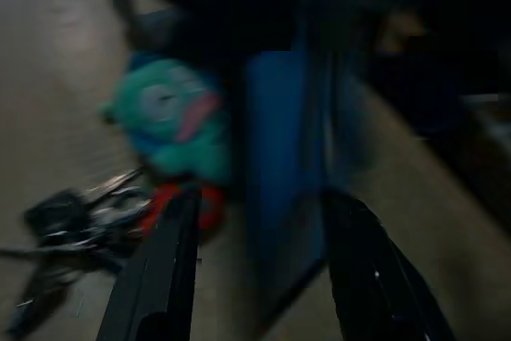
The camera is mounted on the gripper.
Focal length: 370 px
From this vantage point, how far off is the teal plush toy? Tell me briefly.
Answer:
Around 23.6 centimetres.
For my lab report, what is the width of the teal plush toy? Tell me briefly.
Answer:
Somewhere near 8.4 centimetres.
